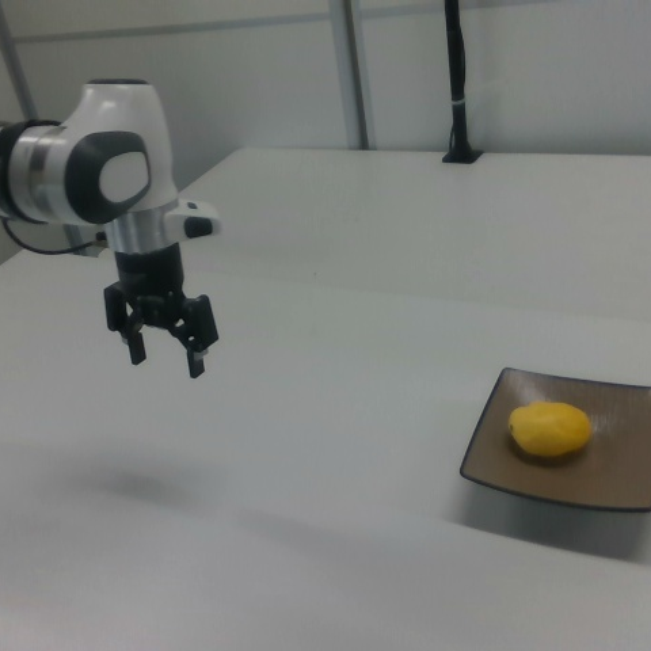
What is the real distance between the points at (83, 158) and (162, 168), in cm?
12.1
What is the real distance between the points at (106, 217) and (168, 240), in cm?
10.4
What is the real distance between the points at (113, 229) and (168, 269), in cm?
7.6
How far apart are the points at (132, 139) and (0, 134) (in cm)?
13.2
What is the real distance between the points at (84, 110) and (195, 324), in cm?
26.4
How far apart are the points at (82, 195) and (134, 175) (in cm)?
6.4
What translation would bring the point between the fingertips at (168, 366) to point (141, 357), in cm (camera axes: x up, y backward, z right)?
1.1, -2.1, -3.7
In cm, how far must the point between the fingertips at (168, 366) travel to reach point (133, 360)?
4.8
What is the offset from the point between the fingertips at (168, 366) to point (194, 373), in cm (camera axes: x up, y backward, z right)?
-0.6, 3.4, 3.6
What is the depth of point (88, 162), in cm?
78.2
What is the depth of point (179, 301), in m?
0.95
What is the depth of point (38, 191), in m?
0.80
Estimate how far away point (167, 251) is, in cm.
93.1
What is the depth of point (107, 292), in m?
0.99
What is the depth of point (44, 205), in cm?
80.5
